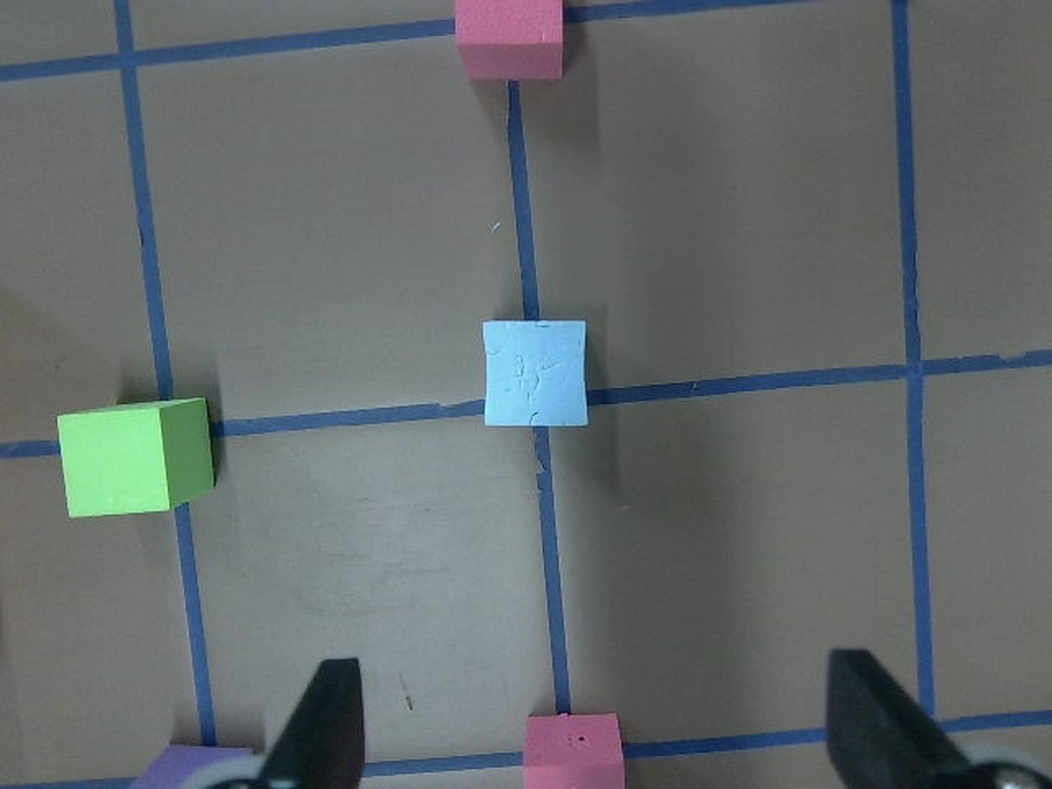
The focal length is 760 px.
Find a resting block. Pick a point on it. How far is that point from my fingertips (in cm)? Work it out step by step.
Where the fingertips would meet: pixel (589, 670), depth ≈ 16.0 cm
Resting block: pixel (133, 459), depth ≈ 43.8 cm
Forward = object depth - fingertip depth = 43.8 - 16.0 = 27.8 cm
Right of the fingertips ≈ -24.0 cm
Down from the fingertips ≈ -2.2 cm
Total distance = sqrt(forward^2 + right^2 + down^2) = sqrt(27.8^2 + (-24.0)^2 + (-2.2)^2) = 36.8 cm
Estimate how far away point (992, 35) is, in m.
0.468
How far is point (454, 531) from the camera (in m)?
0.500
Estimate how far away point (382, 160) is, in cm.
48.1
